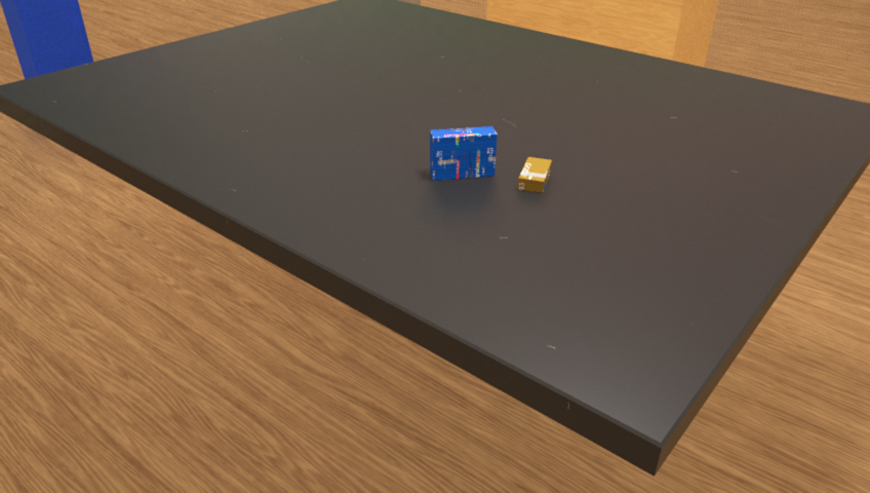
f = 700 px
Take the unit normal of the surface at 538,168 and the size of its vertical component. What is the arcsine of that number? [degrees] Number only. 90
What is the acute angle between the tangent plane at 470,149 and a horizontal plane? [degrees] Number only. 90
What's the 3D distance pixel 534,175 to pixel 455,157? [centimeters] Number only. 8
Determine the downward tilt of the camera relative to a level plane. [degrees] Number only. 33
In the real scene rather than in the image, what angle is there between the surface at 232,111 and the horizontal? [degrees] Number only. 0
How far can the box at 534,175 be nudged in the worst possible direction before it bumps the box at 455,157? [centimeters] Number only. 3
